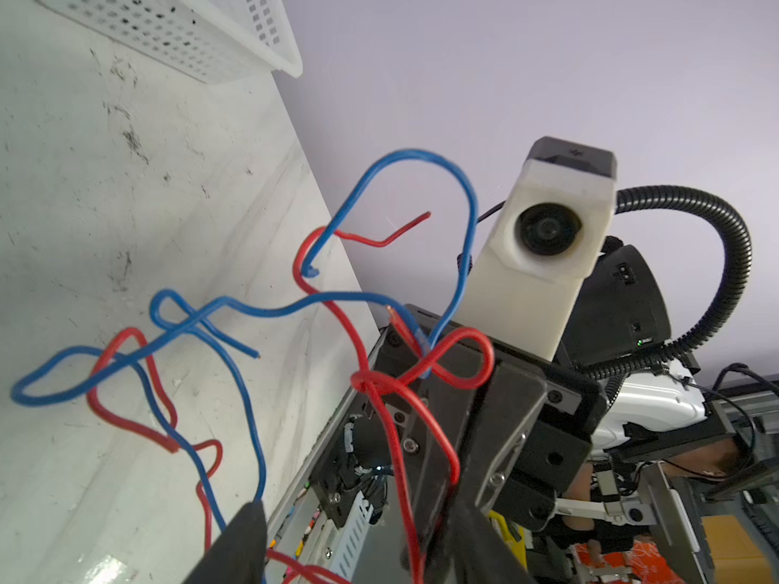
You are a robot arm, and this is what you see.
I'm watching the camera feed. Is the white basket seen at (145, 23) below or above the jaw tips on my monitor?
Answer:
above
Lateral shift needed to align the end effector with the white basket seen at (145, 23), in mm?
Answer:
177 left
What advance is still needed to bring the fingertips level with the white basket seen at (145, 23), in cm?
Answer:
31.4
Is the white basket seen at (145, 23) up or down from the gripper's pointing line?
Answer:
up
